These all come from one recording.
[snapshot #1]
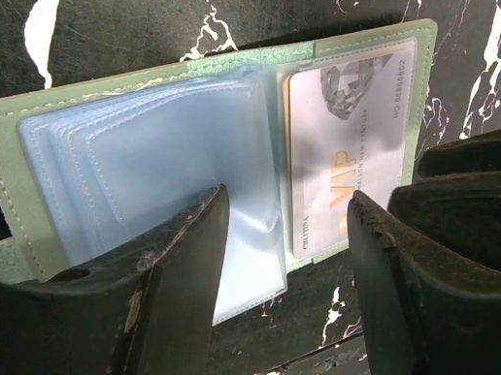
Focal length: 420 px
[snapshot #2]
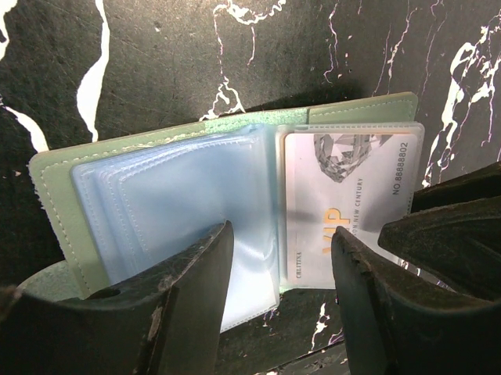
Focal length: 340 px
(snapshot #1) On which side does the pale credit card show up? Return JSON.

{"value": "right"}

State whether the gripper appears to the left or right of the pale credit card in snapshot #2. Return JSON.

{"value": "left"}

